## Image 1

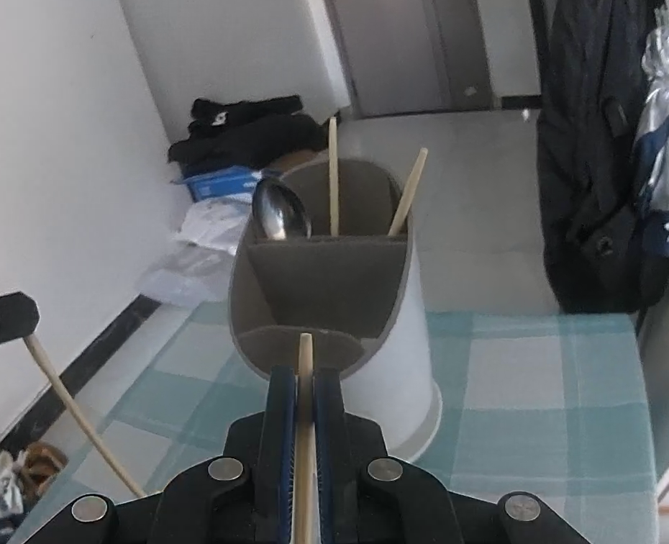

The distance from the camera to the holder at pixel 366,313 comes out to ten inches.
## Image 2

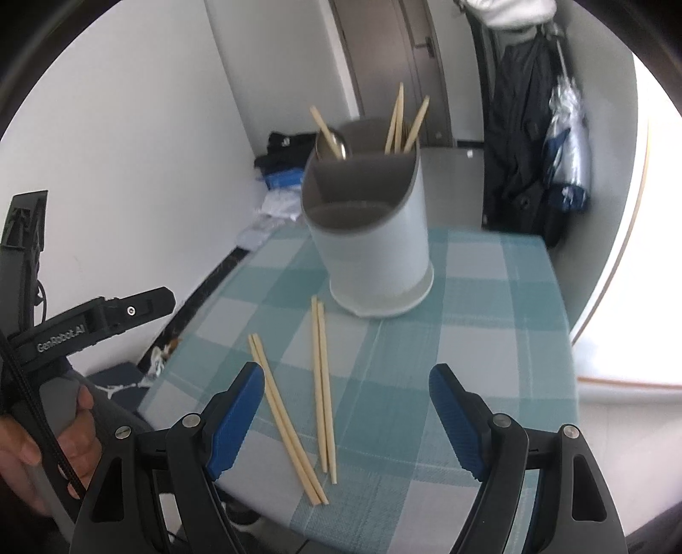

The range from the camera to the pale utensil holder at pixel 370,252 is eight inches.
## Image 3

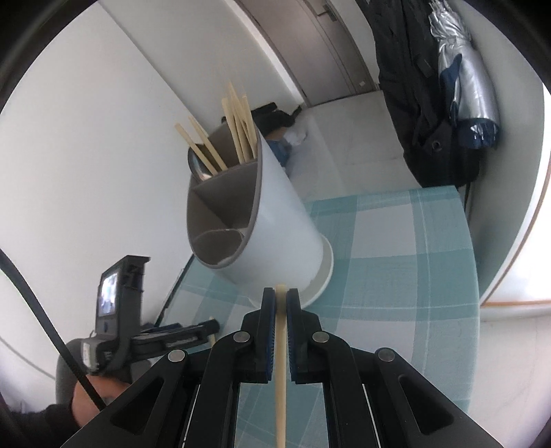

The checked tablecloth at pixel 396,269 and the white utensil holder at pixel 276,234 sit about five inches from each other.
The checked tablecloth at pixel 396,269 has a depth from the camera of seven inches.
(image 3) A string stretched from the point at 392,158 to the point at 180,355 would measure forty-five inches.
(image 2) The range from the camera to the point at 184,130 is thirty-one inches.
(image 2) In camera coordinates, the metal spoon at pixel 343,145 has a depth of nine inches.
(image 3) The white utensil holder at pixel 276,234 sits six inches from the camera.
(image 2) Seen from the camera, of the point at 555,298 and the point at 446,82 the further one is the point at 446,82.
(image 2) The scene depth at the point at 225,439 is three inches.
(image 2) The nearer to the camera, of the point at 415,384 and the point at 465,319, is the point at 415,384.
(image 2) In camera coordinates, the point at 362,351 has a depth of nine inches.
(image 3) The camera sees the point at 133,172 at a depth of thirty-three inches.
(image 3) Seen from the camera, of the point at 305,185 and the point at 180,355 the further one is the point at 305,185.
